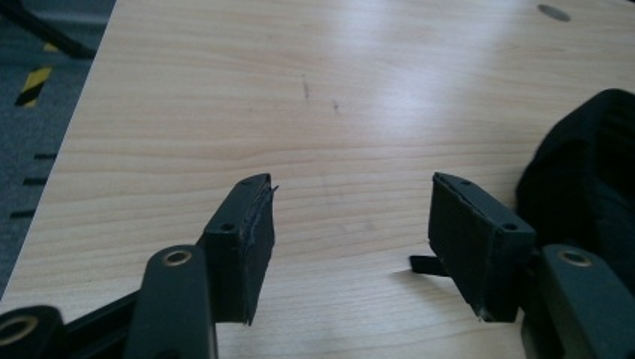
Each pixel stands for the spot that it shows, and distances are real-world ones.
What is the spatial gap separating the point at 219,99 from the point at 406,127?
138mm

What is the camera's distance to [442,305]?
0.16 meters

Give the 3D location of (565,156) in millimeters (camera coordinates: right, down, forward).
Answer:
(134, -13, 174)

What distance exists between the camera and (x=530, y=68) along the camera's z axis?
344 mm

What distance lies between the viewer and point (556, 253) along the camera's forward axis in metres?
0.07

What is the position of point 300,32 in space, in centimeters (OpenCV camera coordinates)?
(-1.6, -13.8, 30.3)

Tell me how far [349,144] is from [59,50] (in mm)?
1485

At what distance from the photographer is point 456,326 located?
0.516ft

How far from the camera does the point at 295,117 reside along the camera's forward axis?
22.9 cm

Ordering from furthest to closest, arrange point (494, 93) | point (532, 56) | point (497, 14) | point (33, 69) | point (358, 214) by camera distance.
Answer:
point (33, 69) → point (497, 14) → point (532, 56) → point (494, 93) → point (358, 214)

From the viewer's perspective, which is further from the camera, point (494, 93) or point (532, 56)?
point (532, 56)

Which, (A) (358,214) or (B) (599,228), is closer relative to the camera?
(B) (599,228)

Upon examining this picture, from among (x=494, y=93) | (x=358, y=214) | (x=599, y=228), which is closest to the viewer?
(x=599, y=228)

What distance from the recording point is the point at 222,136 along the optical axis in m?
0.21

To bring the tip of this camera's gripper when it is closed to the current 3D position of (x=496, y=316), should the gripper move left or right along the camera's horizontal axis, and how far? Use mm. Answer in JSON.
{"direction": "right", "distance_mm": 32}

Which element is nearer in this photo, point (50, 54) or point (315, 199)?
point (315, 199)

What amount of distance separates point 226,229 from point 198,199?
112 mm

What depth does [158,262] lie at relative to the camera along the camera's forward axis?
0.06m

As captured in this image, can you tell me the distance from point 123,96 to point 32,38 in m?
1.50

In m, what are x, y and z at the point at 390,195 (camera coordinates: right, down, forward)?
(0.045, 0.010, 0.201)

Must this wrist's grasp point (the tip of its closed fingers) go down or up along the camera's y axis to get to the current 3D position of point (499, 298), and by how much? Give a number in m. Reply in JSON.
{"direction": "down", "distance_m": 0.026}

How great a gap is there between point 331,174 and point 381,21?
226mm

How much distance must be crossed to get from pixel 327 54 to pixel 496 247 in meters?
0.25

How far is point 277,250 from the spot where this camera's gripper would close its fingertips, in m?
0.07

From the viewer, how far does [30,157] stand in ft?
3.06

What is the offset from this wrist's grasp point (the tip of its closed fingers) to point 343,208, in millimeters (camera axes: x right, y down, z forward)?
(5, 15, 77)

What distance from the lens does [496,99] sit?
293mm
